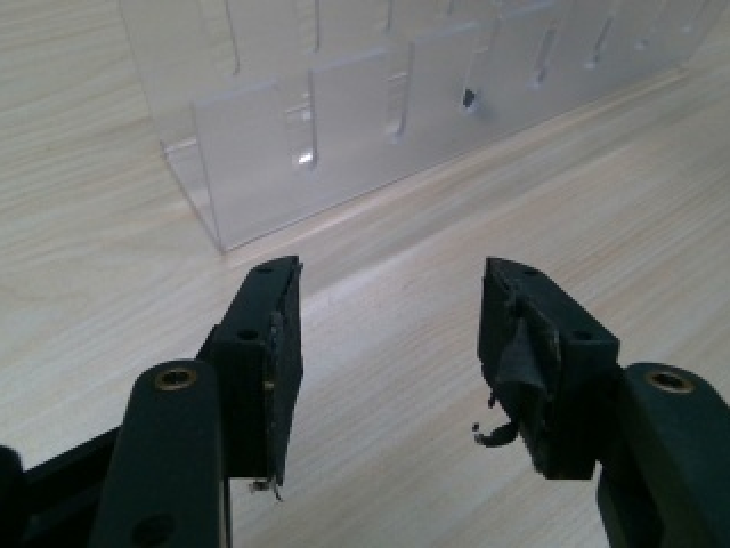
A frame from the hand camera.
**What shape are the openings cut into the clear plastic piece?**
They are long, narrow slots with rounded bottom ends.

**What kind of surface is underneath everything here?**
It is a pale surface that looks like light wood.

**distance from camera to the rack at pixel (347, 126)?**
Its depth is about 17.2 centimetres.

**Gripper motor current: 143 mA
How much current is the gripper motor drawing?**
143 mA

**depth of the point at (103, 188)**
The depth is 20.3 centimetres.

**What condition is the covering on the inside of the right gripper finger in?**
Torn and peeling

